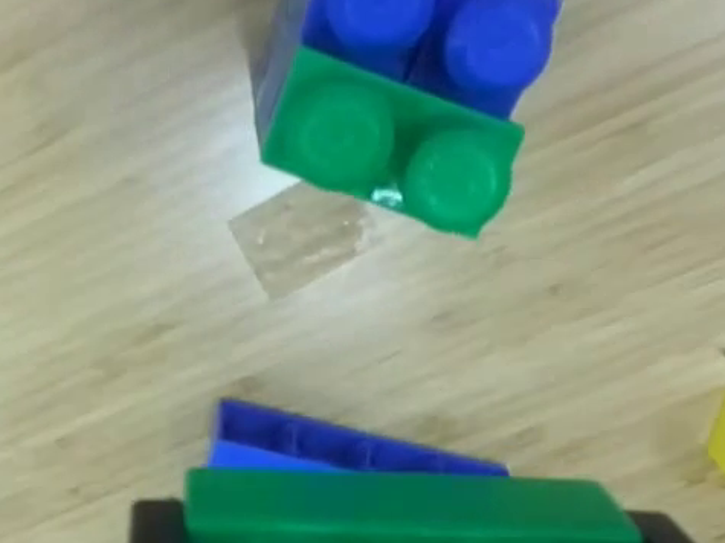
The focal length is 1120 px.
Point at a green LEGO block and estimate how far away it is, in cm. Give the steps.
Pixel: (373, 139)
Edge pixels: (277, 104), (509, 188)
Size in the image = sqrt((509 - 277)^2 + (188 - 104)^2) = 247 px
Actual size ≈ 6.2 cm
Depth = focal length * actual size / size in the image = 1120 * 6.2 / 247 = 28.1 cm
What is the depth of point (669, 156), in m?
0.43
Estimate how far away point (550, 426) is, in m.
0.47
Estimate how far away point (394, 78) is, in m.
0.29
